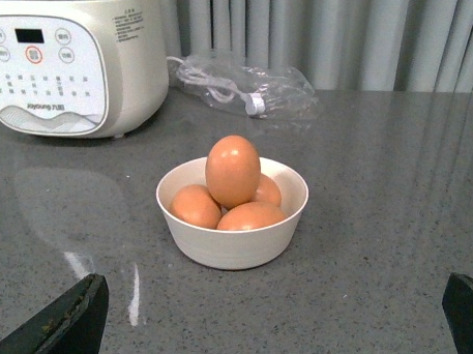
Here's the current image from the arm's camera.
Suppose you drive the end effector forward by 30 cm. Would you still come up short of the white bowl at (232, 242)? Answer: No.
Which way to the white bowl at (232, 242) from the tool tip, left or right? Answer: Left.
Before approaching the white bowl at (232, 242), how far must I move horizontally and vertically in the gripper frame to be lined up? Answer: Left by 1.0 cm, down by 10.6 cm.
